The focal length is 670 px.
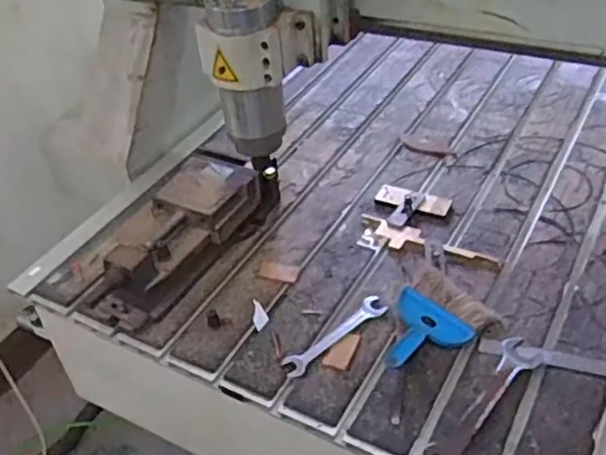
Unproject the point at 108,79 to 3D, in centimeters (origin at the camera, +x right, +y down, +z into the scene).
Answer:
(-39.6, -30.2, 137.1)

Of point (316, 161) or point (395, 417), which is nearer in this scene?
point (395, 417)

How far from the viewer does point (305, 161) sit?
4.514 ft

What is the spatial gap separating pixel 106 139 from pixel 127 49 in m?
0.18

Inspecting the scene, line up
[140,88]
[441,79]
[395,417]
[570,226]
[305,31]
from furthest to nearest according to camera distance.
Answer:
[441,79] → [140,88] → [570,226] → [305,31] → [395,417]

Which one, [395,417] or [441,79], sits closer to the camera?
[395,417]

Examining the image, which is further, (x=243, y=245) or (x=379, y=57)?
(x=379, y=57)

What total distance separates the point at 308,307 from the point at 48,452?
104.0 centimetres

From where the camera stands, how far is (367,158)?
135.8cm

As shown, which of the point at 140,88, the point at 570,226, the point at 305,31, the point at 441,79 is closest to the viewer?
the point at 305,31

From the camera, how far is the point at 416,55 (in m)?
1.70

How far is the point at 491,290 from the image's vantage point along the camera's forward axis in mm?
1059

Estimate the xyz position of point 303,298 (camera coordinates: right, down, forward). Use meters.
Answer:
(0.001, 0.114, 1.073)

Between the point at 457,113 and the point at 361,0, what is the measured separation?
0.46 meters

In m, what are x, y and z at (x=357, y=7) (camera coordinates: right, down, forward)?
(0.088, -0.355, 1.101)

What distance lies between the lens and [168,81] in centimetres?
141.5

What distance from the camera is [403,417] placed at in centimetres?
89.0

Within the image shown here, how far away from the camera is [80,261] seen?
1.19 m

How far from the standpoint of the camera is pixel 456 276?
1.08 meters

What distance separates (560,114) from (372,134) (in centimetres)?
39.5

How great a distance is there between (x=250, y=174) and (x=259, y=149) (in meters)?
0.11

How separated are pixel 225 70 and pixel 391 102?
25.06 inches

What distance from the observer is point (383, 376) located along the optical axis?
93.9 cm
